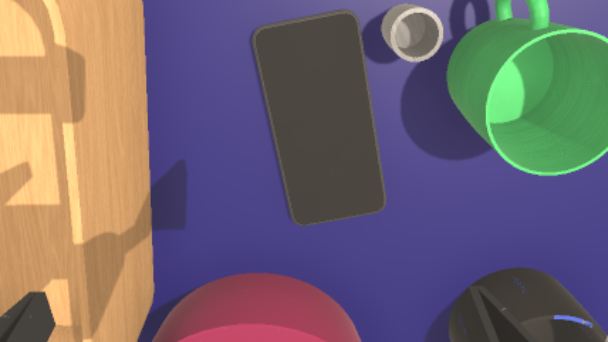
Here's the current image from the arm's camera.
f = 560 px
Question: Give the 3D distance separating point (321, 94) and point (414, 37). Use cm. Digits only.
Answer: 7.5

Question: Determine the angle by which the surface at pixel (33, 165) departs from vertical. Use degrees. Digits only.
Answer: 90

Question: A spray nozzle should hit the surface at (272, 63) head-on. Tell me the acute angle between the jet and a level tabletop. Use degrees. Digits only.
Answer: 90

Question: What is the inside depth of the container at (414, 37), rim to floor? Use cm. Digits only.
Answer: 3.6

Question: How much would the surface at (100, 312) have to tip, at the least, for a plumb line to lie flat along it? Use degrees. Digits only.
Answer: 0

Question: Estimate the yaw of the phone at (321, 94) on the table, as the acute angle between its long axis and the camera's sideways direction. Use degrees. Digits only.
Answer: 79

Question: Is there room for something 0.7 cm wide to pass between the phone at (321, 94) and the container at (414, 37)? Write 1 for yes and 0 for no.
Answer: 1

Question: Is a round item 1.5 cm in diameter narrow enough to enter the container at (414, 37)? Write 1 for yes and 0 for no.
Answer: 1

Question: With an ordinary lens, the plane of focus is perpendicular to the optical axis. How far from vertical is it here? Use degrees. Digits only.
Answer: 69

